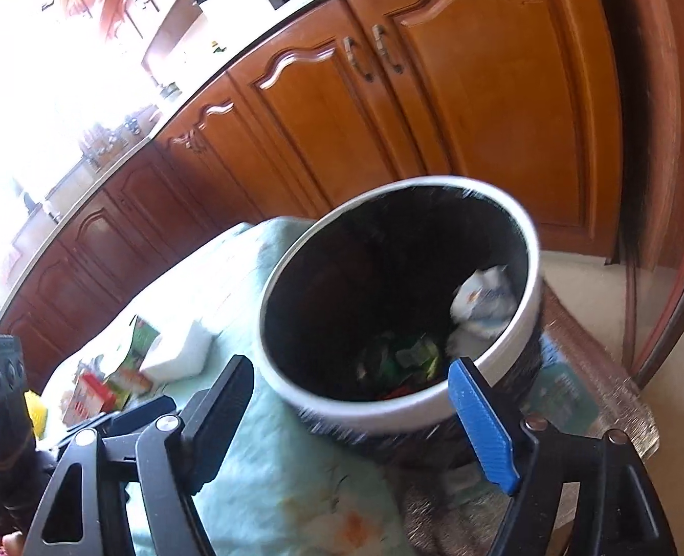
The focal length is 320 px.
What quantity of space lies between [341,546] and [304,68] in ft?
2.650

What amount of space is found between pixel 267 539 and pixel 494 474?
0.464ft

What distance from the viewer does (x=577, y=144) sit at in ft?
1.385

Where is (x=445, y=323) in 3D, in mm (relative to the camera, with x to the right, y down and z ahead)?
(107, 47, 312)

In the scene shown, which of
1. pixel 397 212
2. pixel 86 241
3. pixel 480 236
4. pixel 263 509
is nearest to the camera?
pixel 263 509

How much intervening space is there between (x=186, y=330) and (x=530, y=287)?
269mm

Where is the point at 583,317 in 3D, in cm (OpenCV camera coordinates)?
(53.9, 8.9, 54.9)

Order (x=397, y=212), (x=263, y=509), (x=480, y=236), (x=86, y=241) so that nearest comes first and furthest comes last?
(x=263, y=509) → (x=480, y=236) → (x=397, y=212) → (x=86, y=241)

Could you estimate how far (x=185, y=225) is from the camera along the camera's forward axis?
1554 millimetres

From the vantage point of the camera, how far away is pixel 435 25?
40.0 centimetres

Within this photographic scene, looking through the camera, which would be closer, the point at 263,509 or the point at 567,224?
the point at 263,509

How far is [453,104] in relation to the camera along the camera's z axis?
52.0cm

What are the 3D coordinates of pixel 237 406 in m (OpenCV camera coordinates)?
(-0.034, 0.042, 0.094)

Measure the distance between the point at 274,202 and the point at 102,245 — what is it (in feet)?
3.123

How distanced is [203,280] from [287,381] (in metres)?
0.265

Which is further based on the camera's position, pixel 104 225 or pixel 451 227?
pixel 104 225

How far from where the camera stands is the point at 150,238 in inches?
56.07

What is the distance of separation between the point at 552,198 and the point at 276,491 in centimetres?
69.1

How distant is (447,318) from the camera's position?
1.021 ft

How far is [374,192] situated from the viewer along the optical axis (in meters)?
0.276

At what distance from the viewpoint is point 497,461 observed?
6.6cm

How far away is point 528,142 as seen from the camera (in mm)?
488

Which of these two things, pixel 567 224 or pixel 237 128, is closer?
pixel 567 224
